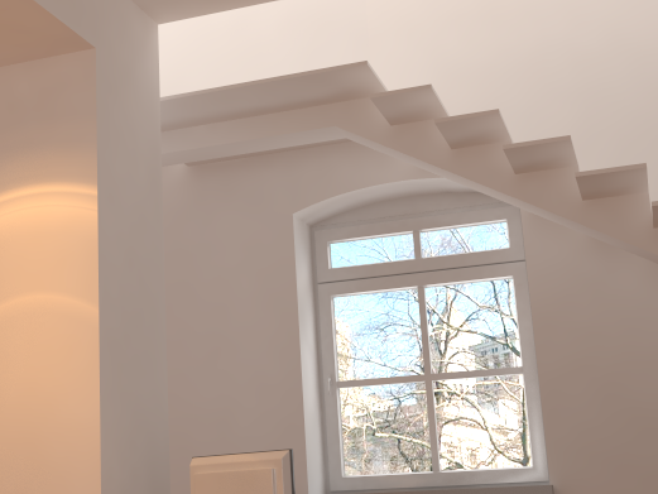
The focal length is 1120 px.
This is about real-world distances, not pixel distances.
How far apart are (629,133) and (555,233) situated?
0.67 metres

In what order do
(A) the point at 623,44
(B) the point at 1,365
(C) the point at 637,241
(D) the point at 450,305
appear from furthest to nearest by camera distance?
(D) the point at 450,305 → (A) the point at 623,44 → (C) the point at 637,241 → (B) the point at 1,365

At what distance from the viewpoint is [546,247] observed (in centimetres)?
617

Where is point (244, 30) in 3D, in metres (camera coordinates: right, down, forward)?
(-0.53, -1.35, 6.95)

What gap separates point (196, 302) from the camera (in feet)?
21.9

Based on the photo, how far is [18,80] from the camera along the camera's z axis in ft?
16.6

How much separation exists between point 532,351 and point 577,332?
43 cm

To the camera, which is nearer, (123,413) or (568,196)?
(123,413)

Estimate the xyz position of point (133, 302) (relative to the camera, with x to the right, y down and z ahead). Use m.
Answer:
(-0.89, 0.25, 5.04)

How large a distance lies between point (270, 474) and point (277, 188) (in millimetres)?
2623

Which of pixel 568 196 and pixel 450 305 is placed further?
pixel 450 305

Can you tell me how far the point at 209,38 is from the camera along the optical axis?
23.0 ft

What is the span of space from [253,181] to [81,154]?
1959 millimetres

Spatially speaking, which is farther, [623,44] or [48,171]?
[623,44]

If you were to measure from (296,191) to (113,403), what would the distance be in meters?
2.27

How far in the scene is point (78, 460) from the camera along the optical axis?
459 cm

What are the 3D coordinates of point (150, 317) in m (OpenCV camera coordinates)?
(-0.83, 0.33, 5.21)

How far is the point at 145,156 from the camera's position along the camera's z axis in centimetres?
537

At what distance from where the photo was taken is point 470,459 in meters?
8.14

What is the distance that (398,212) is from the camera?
268 inches

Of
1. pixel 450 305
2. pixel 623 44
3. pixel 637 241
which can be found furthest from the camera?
pixel 450 305

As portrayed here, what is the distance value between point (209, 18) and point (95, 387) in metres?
3.16

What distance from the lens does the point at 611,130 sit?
20.3ft
